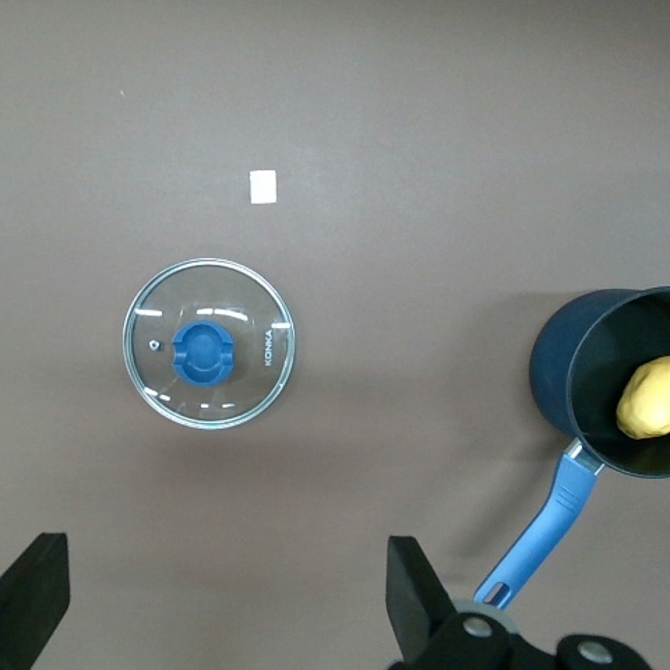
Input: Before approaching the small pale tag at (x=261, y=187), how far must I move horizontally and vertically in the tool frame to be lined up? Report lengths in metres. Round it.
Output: right 0.01 m, then up 0.18 m
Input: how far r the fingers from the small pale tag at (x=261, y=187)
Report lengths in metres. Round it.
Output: 0.42 m
